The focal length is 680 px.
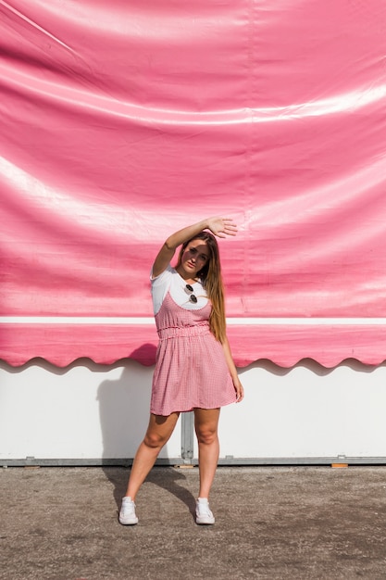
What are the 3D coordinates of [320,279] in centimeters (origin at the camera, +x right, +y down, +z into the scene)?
(82, -7, 436)

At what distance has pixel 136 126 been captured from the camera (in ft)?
14.1

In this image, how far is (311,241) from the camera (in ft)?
14.3

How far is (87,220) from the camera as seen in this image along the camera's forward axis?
428 centimetres

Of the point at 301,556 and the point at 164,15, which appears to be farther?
the point at 164,15

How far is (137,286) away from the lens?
4305 millimetres

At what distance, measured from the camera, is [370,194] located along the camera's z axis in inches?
171

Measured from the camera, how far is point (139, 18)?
4297mm

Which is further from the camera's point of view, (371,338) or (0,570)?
(371,338)

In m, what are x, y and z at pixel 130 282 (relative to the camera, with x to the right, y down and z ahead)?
(-0.40, -0.05, 4.30)

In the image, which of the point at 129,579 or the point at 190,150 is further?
the point at 190,150

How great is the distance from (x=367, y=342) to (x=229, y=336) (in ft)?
2.93

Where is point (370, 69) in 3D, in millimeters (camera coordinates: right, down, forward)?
(1150, -1422, 4379)

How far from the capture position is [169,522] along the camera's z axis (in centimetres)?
343

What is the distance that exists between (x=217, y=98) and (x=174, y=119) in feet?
1.03

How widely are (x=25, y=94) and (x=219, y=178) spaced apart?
1.32 metres

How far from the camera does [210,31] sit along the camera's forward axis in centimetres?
432

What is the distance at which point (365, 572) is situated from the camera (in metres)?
2.83

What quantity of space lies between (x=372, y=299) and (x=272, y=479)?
131cm

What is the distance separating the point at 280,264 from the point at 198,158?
0.86 m

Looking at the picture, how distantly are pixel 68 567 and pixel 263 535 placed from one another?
943 millimetres
